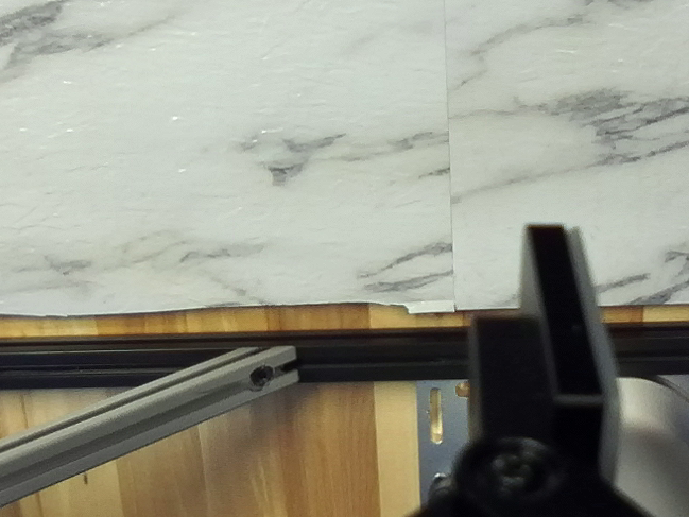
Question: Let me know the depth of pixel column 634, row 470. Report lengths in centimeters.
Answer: 46.0

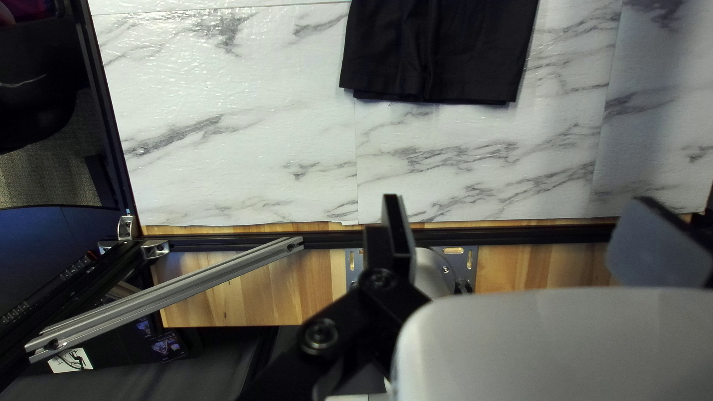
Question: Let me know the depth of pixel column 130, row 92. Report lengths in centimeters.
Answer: 48.9

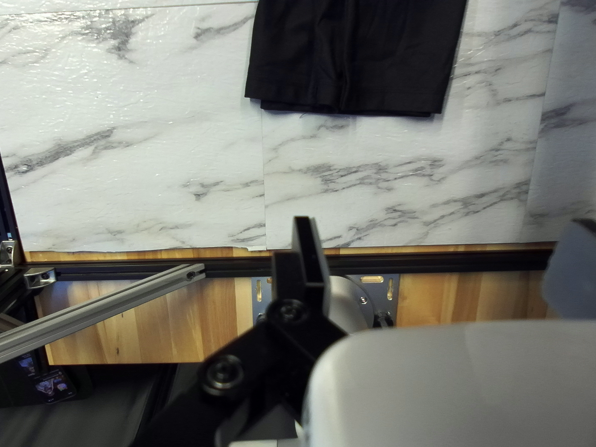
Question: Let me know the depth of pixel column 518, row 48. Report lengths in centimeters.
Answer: 48.5

